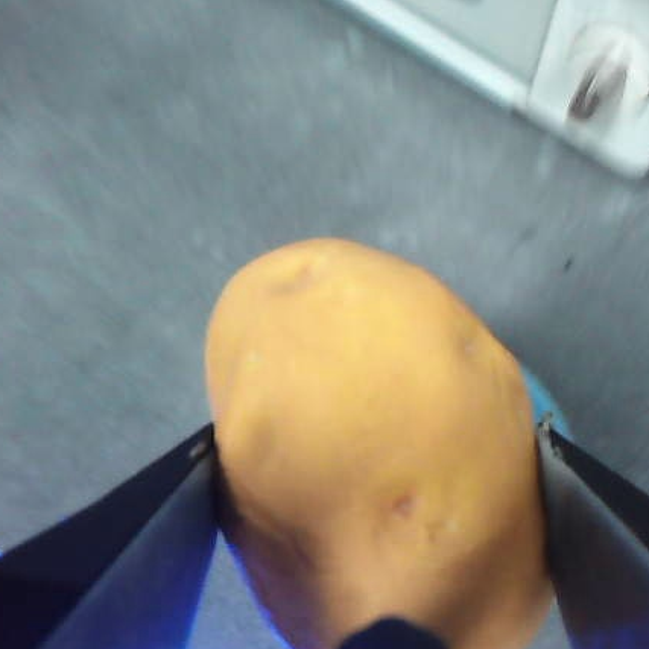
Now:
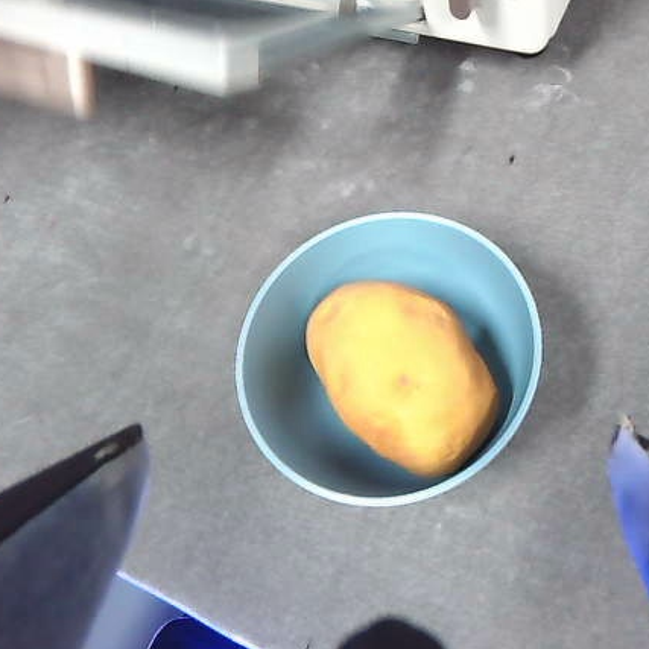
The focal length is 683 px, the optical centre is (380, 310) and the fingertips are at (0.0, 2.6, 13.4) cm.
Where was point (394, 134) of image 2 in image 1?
[451, 194]
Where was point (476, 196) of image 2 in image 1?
[521, 294]
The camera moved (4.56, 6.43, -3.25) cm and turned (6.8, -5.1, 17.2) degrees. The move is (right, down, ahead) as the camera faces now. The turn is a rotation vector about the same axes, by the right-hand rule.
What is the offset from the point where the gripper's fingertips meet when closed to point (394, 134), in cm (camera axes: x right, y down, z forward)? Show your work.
In image 1: (451, 194)
Lens distortion: small
With the camera's turn undone = (451, 194) rotated by (-6.8, 5.1, -17.2) degrees = (485, 249)
Shift in y = 249 - 134 = 115 px
Pixels from centre = 249 - 310 = -61 px
Depth = (focal length * move down - pixels from centre * move ahead) / shift = (683 * 6.43 - (-61) * (-3.25)) / 115 = (4391.69 - 198.25) / 115 = 4193.44 / 115 = 36.5 cm
Right of the camera = (x - centre x) * depth / focal length = (394 - 380) * 36.5 / 683 = 0.7 cm
Down from the camera = (y - centre y) * depth / focal length = (134 - 310) * 36.5 / 683 = -9.4 cm
From the fingertips = (right, down, depth) - fingertips = (0.7, -9.4, 36.5) - (0.0, 2.6, 13.4) = (0.7, -12.0, 23.1) cm
Would closing now pinch that exact spot? no
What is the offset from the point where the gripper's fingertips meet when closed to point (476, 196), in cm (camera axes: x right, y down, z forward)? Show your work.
In image 1: (521, 294)
Lens distortion: small
With the camera's turn undone = (521, 294) rotated by (-6.8, 5.1, -17.2) degrees = (586, 323)
Shift in y = 323 - 196 = 127 px
Pixels from centre = 323 - 310 = 13 px
Depth = (focal length * move down - pixels from centre * move ahead) / shift = (683 * 6.43 - 13 * (-3.25)) / 127 = (4391.69 - (-42.25)) / 127 = 4433.94 / 127 = 34.9 cm
Right of the camera = (x - centre x) * depth / focal length = (476 - 380) * 34.9 / 683 = 4.9 cm
Down from the camera = (y - centre y) * depth / focal length = (196 - 310) * 34.9 / 683 = -5.8 cm
From the fingertips = (right, down, depth) - fingertips = (4.9, -5.8, 34.9) - (0.0, 2.6, 13.4) = (4.9, -8.4, 21.5) cm
Would closing now pinch that exact spot? no
